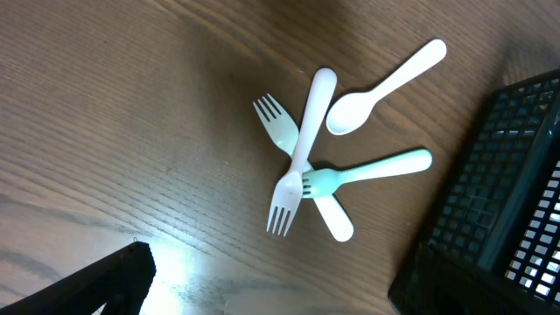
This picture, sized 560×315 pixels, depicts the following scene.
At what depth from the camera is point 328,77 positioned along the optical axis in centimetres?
26.8

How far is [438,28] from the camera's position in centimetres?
29.9

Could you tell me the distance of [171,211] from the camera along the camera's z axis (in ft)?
0.82

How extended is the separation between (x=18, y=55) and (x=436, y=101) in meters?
0.38

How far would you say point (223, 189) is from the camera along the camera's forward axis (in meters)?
0.26

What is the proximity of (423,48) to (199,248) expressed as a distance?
297 mm

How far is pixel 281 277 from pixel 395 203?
0.459 ft

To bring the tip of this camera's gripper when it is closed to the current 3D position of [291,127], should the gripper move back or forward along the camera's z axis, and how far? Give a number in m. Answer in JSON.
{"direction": "forward", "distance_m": 0.165}

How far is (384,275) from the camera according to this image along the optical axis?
29.7 centimetres

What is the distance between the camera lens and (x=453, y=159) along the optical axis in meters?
0.31

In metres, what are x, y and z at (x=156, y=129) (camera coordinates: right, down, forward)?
(-0.108, -0.025, 0.245)

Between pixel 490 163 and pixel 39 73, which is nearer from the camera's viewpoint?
pixel 39 73

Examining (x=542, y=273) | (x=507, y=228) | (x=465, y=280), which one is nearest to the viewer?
(x=465, y=280)

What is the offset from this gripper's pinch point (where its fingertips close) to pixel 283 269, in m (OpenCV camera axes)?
(0.003, 0.074, 0.178)

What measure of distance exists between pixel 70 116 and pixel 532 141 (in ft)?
1.25

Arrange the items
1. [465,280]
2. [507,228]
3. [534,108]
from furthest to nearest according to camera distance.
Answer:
[534,108], [507,228], [465,280]

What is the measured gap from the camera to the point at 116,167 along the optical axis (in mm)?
239

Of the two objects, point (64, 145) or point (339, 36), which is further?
point (339, 36)

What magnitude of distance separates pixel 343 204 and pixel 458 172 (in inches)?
5.06

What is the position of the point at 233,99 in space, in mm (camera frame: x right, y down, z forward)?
(-43, -53, 257)

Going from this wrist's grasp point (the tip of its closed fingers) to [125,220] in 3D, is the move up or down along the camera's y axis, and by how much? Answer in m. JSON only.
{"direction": "down", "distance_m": 0.020}

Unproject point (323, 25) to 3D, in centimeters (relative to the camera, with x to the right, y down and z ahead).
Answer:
(4.0, -12.7, 27.2)

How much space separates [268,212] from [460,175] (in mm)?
201

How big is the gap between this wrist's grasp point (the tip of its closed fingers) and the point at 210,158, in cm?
17.5

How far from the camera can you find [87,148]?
0.23 meters

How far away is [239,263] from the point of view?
26.4 centimetres

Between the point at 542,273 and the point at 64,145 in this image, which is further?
the point at 542,273
